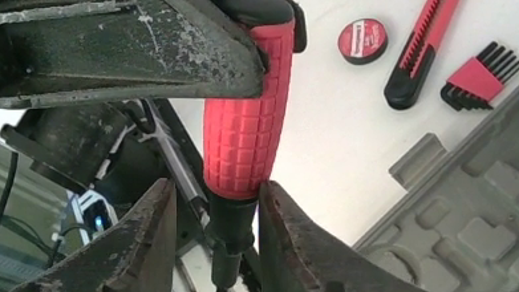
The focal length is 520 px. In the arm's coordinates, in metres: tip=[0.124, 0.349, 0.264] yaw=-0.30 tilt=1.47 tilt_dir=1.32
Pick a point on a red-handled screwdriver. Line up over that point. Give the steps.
Red-handled screwdriver: at (251, 116)
Going straight down, the gripper lands at: (215, 188)
Gap right in the picture ~ 0.022 m
Gap up in the picture ~ 0.006 m
Picture right, in the arm's axes = (cos(yaw), sin(yaw)) = (cos(-0.30), sin(-0.30)) = (0.955, -0.296)
Picture up, in the arm's axes = (-sin(yaw), cos(yaw)) = (0.296, 0.955)
Move = gap right * picture right + gap up * picture up = 0.022 * (0.955, -0.296) + 0.006 * (0.296, 0.955) = (0.023, -0.001) m
New position = tip + move = (0.124, 0.349) + (0.023, -0.001) = (0.147, 0.348) m
Distance to move = sqrt(0.023**2 + (-0.001)**2) = 0.023 m
Lined up to begin with (within 0.02 m)? 0.023 >= 0.02, so no
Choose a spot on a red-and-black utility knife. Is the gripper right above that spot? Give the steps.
Red-and-black utility knife: at (430, 31)
Going straight down, the gripper lands at: (215, 188)
Gap right in the picture ~ 0.065 m
Gap up in the picture ~ 0.230 m
Picture right, in the arm's axes = (cos(yaw), sin(yaw)) = (cos(-0.30), sin(-0.30)) = (0.955, -0.296)
Picture up, in the arm's axes = (-sin(yaw), cos(yaw)) = (0.296, 0.955)
Move = gap right * picture right + gap up * picture up = 0.065 * (0.955, -0.296) + 0.230 * (0.296, 0.955) = (0.130, 0.200) m
New position = tip + move = (0.124, 0.349) + (0.130, 0.200) = (0.254, 0.549) m
Distance to move = sqrt(0.130**2 + 0.200**2) = 0.239 m
Lined up (within 0.02 m)? 0.239 >= 0.02, so no
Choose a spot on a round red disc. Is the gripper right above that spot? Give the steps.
Round red disc: at (361, 40)
Going straight down, the gripper lands at: (215, 188)
Gap right in the picture ~ 0.009 m
Gap up in the picture ~ 0.245 m
Picture right, in the arm's axes = (cos(yaw), sin(yaw)) = (cos(-0.30), sin(-0.30)) = (0.955, -0.296)
Picture up, in the arm's axes = (-sin(yaw), cos(yaw)) = (0.296, 0.955)
Move = gap right * picture right + gap up * picture up = 0.009 * (0.955, -0.296) + 0.245 * (0.296, 0.955) = (0.081, 0.231) m
New position = tip + move = (0.124, 0.349) + (0.081, 0.231) = (0.205, 0.580) m
Distance to move = sqrt(0.081**2 + 0.231**2) = 0.245 m
Lined up (within 0.02 m)? 0.245 >= 0.02, so no
